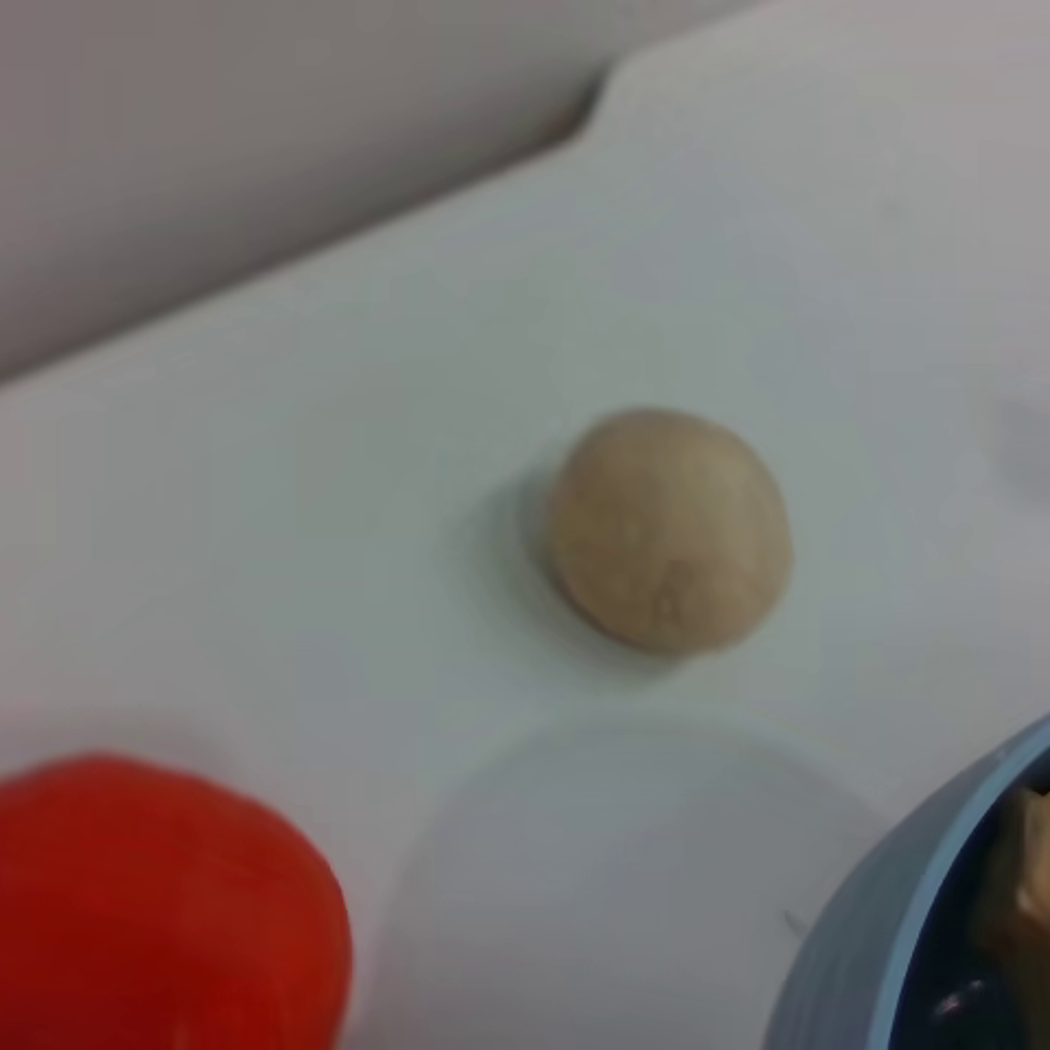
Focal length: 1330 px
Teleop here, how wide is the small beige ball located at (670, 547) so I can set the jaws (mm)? The small beige ball located at (670, 547): about 60 millimeters.
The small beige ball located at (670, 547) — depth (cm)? Somewhere near 31.2 centimeters.
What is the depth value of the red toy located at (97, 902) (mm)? Looks like 220 millimeters.
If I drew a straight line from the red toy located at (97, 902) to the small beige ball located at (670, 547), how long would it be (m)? About 0.155 meters, straight-line.
